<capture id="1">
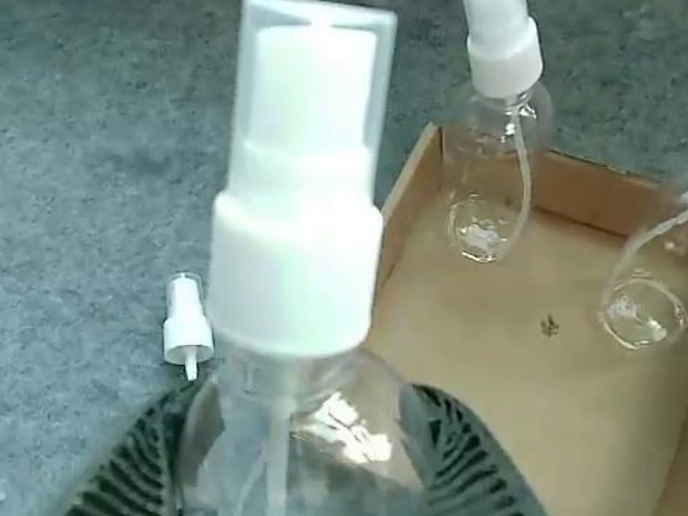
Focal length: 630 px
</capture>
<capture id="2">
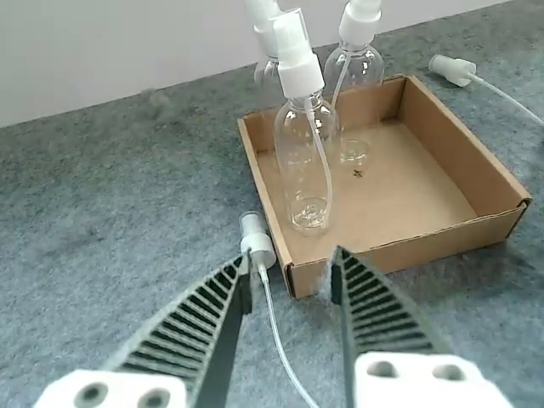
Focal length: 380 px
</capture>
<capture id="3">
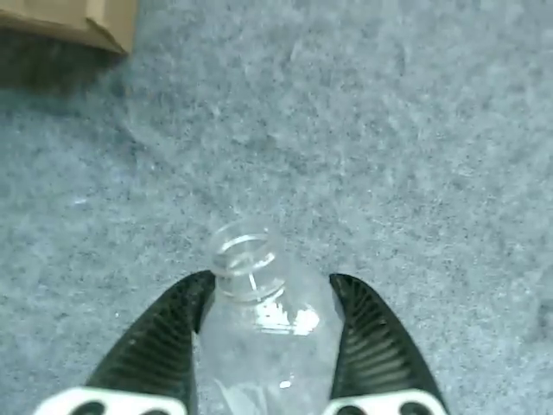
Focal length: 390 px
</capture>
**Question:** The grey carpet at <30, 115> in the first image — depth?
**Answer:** 37.7 centimeters

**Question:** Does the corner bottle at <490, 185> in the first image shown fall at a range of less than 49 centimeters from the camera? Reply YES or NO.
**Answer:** YES

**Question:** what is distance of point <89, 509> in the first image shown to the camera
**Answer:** 8.3 centimeters

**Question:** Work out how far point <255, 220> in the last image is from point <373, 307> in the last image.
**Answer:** 9.6 centimeters

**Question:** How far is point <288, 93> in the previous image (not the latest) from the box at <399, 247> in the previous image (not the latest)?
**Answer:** 10.8 centimeters

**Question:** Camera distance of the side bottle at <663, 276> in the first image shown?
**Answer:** 23.2 centimeters

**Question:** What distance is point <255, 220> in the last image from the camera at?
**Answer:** 18.8 centimeters

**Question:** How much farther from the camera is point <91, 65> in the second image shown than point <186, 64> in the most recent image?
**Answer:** 22.4 centimeters

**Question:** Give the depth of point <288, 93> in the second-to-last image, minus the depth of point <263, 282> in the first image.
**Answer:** 12.4 centimeters

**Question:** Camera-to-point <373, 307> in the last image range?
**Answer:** 10.3 centimeters

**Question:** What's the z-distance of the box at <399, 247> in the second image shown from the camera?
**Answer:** 22.3 centimeters

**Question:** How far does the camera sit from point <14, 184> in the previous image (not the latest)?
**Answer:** 35.3 centimeters

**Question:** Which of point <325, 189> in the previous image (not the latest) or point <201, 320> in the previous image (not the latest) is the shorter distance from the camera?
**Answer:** Point <201, 320> in the previous image (not the latest)

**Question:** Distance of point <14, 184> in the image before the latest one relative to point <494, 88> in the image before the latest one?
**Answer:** 44.9 centimeters

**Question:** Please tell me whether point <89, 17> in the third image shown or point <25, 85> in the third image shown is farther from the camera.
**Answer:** Point <25, 85> in the third image shown

